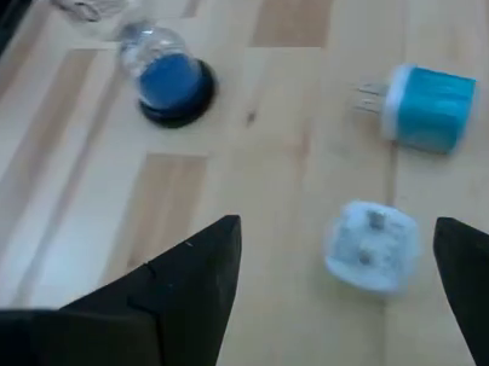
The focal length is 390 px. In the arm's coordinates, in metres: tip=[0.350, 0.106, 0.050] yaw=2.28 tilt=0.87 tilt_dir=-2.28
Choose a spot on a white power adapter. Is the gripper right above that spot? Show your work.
White power adapter: at (372, 250)
Where the gripper would land: (348, 259)
Error right in the picture ≈ 0.009 m
Error up in the picture ≈ 0.003 m
Picture right, in the arm's axes = (cos(yaw), sin(yaw)) = (cos(2.28), sin(2.28)) = (-0.651, 0.759)
Picture up, in the arm's axes = (-sin(yaw), cos(yaw)) = (-0.759, -0.651)
Move = error right · picture right + error up · picture up = 0.009 · (-0.651, 0.759) + 0.003 · (-0.759, -0.651) = (-0.008, 0.005) m
New position = tip + move = (0.350, 0.106) + (-0.008, 0.005) = (0.342, 0.111) m
Length of the move = √((-0.008)² + 0.005²) = 0.009 m
Lined up (within 0.02 m)? 0.009 < 0.02, so yes
